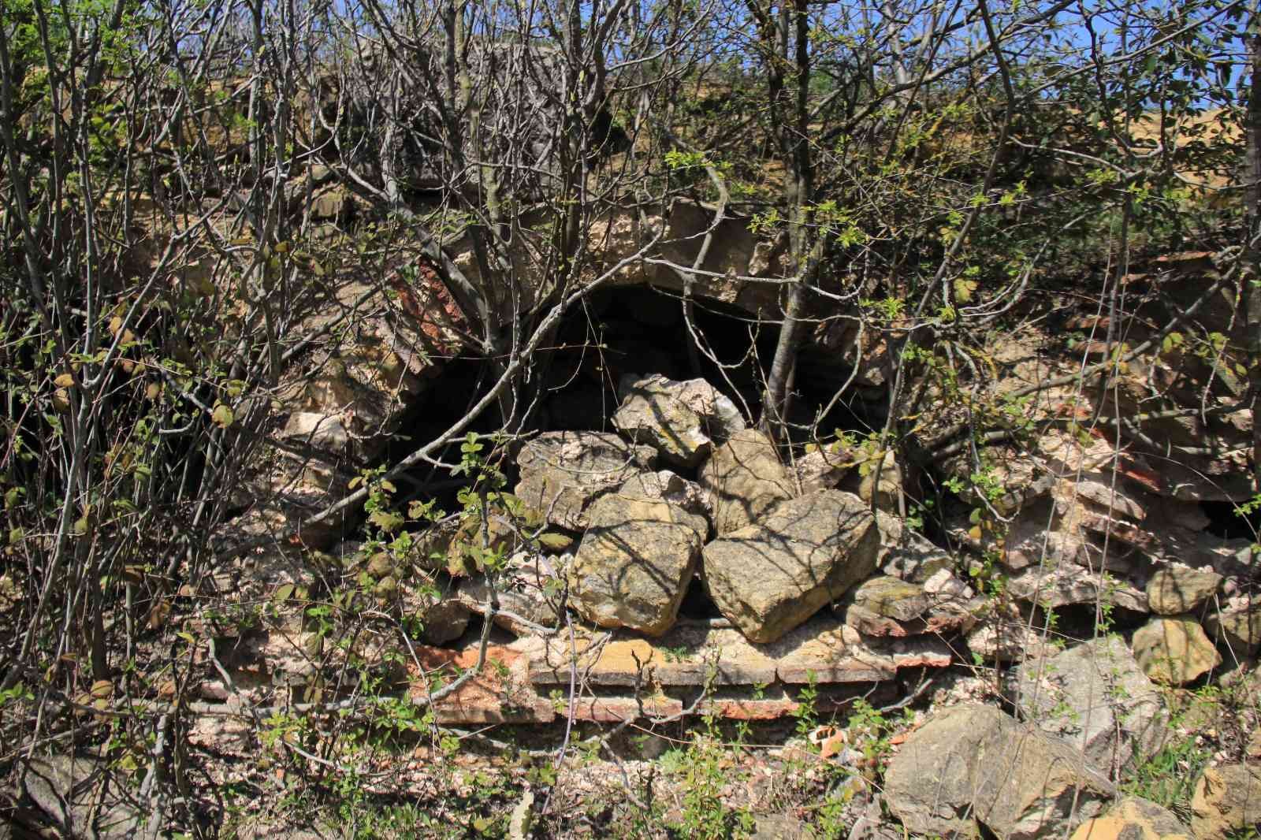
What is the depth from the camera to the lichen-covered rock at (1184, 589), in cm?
452.7
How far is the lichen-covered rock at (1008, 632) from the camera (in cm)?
439.8
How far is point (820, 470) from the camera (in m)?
4.832
